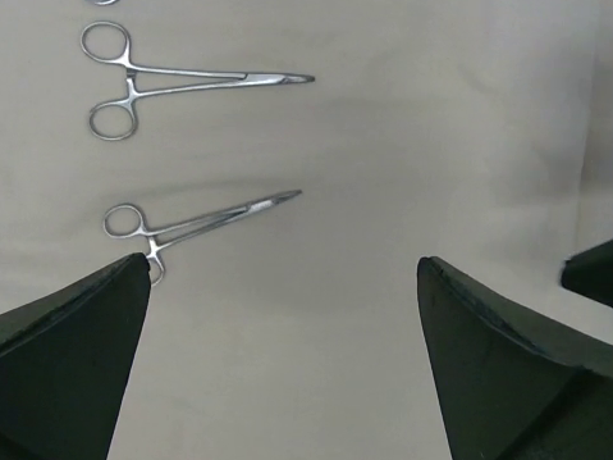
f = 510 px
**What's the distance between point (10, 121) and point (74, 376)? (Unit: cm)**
approx 24.9 centimeters

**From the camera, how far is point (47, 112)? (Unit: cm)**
That's 29.5 centimeters.

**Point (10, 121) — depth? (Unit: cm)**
29.3 centimeters from the camera.

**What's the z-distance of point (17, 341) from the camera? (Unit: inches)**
About 3.3 inches from the camera.

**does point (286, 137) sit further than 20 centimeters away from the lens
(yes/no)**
yes

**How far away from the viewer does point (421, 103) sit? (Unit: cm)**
I'd estimate 33.1 centimeters.

